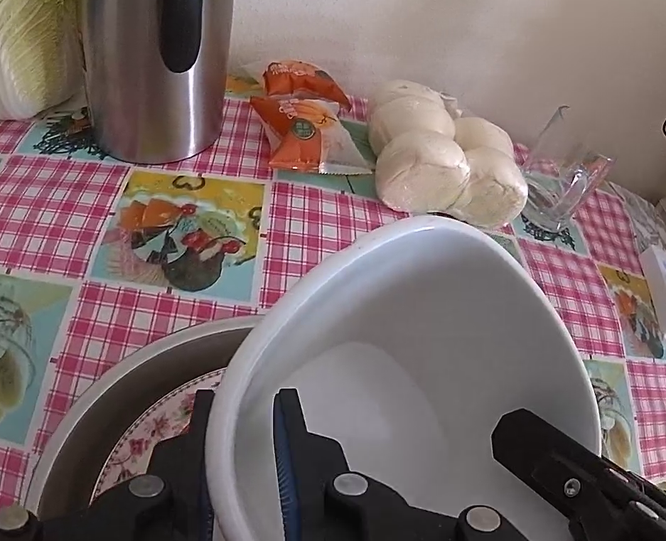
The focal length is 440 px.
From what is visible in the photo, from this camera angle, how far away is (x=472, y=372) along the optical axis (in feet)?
0.468

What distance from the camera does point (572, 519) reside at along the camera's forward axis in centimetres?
9.2

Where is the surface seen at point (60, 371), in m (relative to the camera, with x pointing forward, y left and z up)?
(0.223, 0.164, -0.062)

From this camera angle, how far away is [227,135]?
15.34 inches

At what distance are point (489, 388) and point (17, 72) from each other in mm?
400

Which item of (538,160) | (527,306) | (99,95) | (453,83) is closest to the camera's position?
(527,306)

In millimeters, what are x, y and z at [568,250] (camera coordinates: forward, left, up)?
(435, -265, 24)

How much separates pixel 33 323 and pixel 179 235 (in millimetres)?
123

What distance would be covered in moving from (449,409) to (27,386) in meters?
0.235

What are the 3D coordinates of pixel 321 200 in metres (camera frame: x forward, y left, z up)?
(0.361, 0.009, 0.058)

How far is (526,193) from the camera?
1.187ft

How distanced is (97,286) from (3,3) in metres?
0.244

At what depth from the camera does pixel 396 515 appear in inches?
2.75

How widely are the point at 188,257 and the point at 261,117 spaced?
0.532 ft

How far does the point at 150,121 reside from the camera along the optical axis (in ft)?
1.026

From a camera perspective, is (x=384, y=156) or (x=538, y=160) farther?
(x=538, y=160)

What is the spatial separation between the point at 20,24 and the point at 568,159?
0.496 m

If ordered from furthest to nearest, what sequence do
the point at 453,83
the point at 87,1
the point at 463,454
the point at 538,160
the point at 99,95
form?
the point at 453,83
the point at 538,160
the point at 99,95
the point at 87,1
the point at 463,454

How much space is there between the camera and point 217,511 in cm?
6.9

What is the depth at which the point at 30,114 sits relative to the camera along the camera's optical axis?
1.058ft

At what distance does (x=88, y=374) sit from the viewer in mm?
229

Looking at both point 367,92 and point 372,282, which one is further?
point 367,92

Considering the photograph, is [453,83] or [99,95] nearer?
[99,95]
